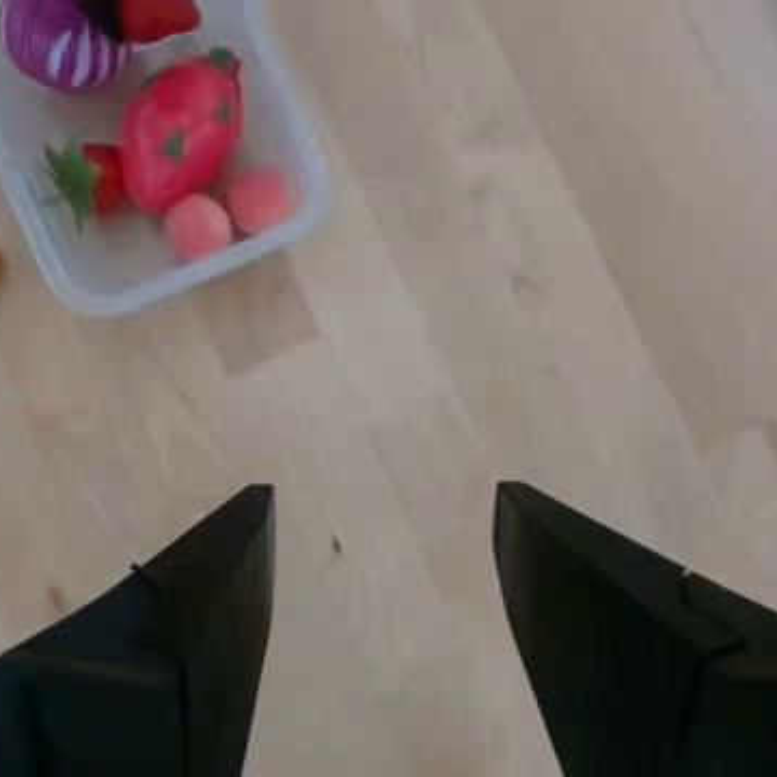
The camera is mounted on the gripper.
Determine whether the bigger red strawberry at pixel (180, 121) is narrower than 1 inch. nope
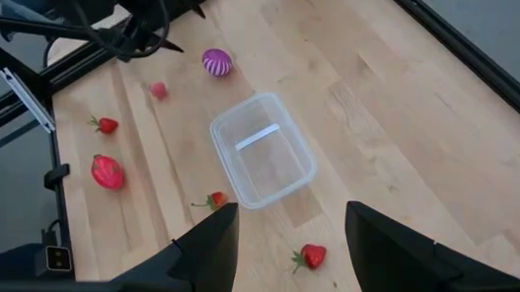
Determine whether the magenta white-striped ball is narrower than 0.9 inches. nope
